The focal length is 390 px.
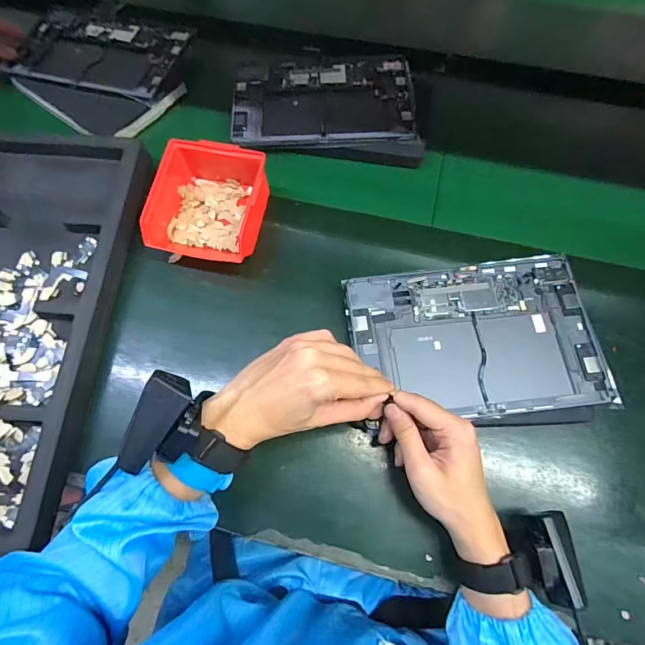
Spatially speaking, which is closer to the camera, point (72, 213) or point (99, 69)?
point (72, 213)

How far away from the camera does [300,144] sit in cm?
52.8

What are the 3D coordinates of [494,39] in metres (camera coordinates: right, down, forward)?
(0.492, -0.810, 1.108)

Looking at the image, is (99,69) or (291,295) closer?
(291,295)

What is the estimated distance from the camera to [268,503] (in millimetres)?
393

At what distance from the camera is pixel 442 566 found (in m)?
0.369

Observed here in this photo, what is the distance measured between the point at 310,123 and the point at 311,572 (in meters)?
0.583

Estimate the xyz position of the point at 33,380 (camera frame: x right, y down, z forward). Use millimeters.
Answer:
(-314, 63, 420)

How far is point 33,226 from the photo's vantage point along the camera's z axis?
480 mm

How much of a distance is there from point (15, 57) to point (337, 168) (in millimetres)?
511

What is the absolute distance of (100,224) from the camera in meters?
0.464

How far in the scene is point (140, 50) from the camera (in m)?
0.592

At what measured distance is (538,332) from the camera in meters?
0.424

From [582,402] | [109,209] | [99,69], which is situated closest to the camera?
[582,402]

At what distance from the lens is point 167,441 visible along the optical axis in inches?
10.91

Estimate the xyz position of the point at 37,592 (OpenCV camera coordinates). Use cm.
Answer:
(-18.2, 17.2, 24.7)

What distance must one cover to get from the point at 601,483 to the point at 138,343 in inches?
20.25

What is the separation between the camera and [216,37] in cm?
61.3

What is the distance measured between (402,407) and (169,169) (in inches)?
14.87

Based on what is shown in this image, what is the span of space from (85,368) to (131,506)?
20.1cm

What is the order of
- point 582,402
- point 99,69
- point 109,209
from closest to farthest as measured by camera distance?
point 582,402 < point 109,209 < point 99,69

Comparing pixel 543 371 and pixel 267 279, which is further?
pixel 267 279

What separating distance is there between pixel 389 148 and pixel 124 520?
0.509m
